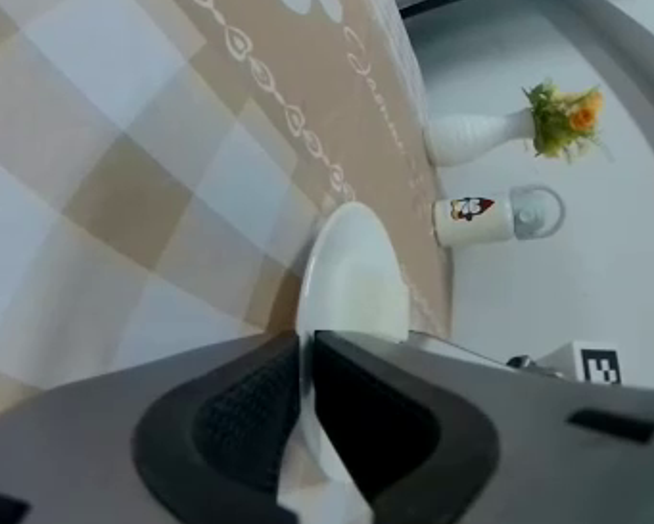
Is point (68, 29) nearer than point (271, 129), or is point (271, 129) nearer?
point (68, 29)

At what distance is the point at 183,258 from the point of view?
0.289 ft

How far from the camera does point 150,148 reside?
7.5 centimetres

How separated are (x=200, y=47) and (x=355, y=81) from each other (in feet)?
0.579

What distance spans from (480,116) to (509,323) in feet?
1.346

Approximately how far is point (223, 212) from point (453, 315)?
0.615m

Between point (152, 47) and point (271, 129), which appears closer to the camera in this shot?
point (152, 47)

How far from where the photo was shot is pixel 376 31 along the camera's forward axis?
0.313 meters

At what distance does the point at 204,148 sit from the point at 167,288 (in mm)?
51

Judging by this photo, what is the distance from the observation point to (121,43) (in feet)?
0.196

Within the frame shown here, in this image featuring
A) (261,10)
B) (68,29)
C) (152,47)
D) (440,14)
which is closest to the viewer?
(68,29)

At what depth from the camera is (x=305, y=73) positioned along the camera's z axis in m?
0.153

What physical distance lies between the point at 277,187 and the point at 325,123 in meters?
0.073

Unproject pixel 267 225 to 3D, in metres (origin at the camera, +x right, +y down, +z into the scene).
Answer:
(-0.026, -0.015, 0.124)

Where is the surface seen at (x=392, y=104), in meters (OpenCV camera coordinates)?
(0.087, -0.194, 0.324)

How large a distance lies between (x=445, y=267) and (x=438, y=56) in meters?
1.106

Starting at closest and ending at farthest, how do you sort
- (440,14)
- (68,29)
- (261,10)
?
(68,29)
(261,10)
(440,14)

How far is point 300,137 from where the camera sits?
14.6cm

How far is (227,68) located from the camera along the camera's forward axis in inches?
3.90

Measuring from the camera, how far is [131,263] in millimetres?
73

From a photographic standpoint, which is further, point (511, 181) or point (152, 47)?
point (511, 181)

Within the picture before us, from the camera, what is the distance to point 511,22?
0.931 metres

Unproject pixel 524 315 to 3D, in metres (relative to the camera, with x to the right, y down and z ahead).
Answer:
(0.397, 0.125, 0.549)
